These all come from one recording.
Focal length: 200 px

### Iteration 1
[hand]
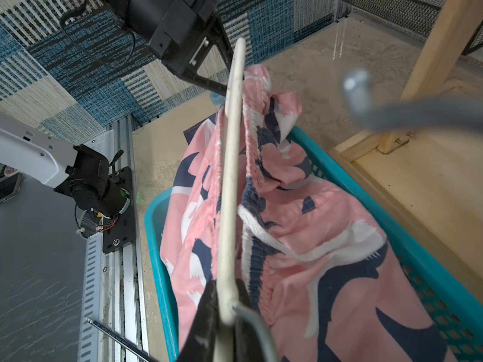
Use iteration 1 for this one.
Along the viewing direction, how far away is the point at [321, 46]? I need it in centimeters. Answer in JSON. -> {"answer_cm": 57.8}

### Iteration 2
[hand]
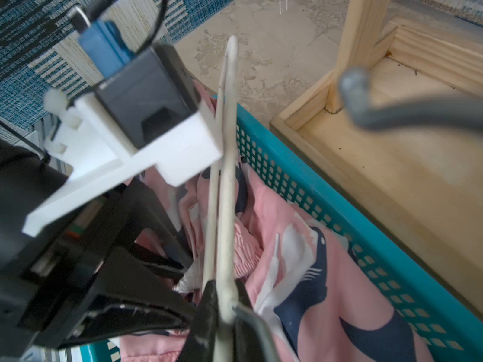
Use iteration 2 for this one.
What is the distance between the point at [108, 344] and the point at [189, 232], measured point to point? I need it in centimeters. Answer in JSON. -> {"answer_cm": 13.7}
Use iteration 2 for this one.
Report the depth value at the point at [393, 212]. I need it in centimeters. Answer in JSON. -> {"answer_cm": 26.5}

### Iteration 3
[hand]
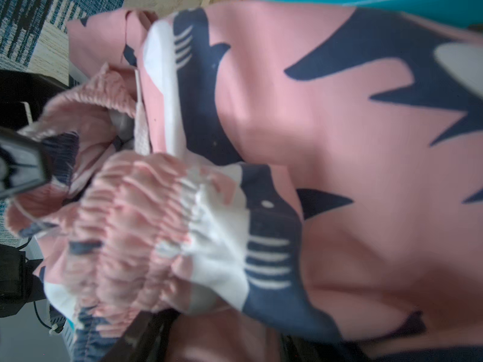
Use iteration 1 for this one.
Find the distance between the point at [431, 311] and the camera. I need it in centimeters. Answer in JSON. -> {"answer_cm": 21.6}

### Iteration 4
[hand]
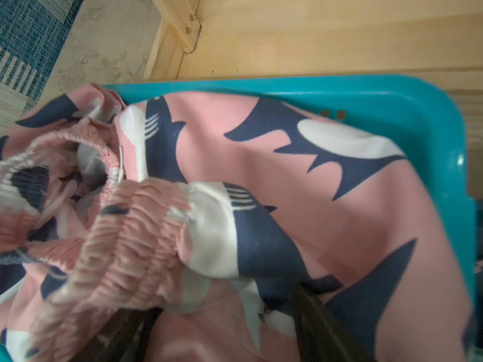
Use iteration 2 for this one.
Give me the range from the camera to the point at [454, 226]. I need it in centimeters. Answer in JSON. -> {"answer_cm": 25.0}
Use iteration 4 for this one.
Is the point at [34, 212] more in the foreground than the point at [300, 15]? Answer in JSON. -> {"answer": true}
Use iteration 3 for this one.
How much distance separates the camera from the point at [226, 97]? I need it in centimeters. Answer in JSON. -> {"answer_cm": 7.8}
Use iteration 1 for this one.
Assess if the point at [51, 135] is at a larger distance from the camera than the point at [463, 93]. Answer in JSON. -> {"answer": true}
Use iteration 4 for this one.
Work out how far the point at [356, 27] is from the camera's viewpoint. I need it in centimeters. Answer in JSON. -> {"answer_cm": 25.0}
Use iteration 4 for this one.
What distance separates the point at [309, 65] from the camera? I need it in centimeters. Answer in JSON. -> {"answer_cm": 25.7}
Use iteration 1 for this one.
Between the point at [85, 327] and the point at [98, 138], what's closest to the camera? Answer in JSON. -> {"answer": "point at [85, 327]"}
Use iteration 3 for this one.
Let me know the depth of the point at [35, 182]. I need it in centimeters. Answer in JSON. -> {"answer_cm": 8.0}
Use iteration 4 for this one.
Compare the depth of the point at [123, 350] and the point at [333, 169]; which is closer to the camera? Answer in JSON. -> {"answer": "point at [123, 350]"}
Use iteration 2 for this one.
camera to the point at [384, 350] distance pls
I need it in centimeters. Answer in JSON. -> {"answer_cm": 15.4}
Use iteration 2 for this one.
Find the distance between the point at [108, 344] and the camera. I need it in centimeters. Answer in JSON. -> {"answer_cm": 18.8}
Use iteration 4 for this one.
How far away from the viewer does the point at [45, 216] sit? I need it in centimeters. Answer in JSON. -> {"answer_cm": 11.8}
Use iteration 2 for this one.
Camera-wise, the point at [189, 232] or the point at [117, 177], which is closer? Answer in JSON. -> {"answer": "point at [117, 177]"}
